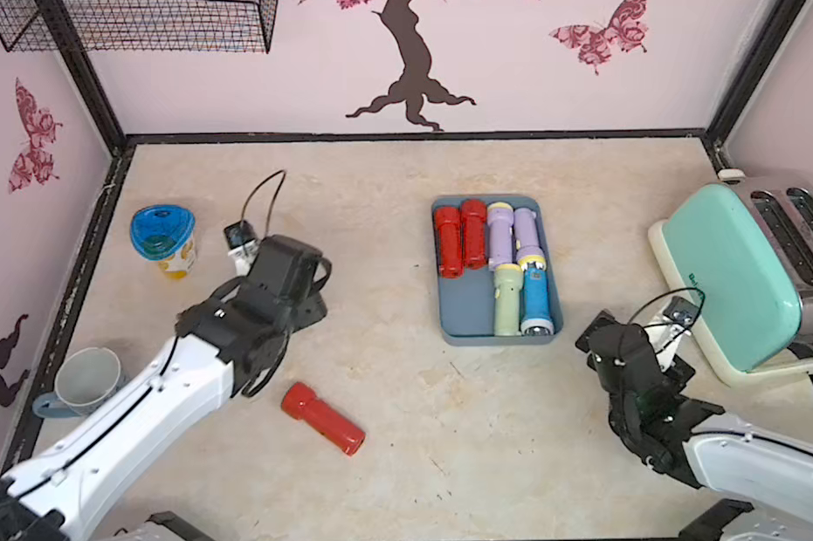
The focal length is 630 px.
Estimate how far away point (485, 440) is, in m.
0.88
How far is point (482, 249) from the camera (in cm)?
103.7
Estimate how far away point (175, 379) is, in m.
0.52
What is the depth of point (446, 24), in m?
1.12
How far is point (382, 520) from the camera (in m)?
0.81
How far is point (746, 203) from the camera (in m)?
0.88
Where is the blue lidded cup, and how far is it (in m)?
(165, 234), 0.966 m
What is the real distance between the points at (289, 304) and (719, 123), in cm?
98.0
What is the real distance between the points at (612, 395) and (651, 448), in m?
0.07
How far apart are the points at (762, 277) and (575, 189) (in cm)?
39.3
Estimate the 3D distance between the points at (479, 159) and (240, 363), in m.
0.75
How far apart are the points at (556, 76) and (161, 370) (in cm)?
91.5
